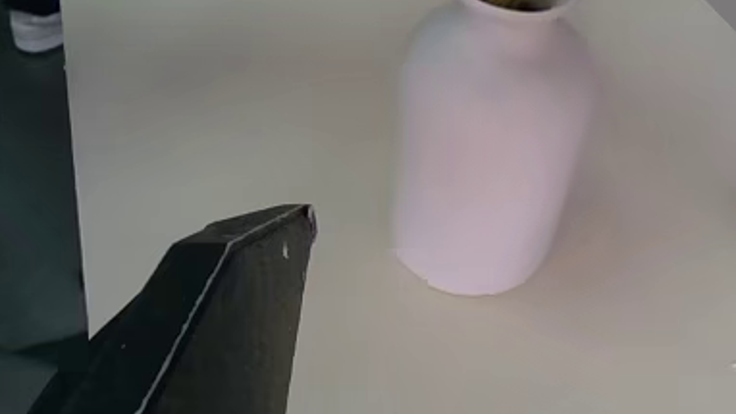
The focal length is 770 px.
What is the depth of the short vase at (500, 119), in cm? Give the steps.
Real span ≈ 7.1 cm
Edge pixels: (399, 114), (590, 124)
Span in the image = √((590 - 399)² + (124 - 114)²) = 191 px
Distance from the camera = focal length × real span / span in the image = 770 × 7.1 / 191 = 28.6 cm
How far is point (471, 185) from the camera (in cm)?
28.6
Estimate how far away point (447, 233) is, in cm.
30.9
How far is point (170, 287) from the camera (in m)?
0.07
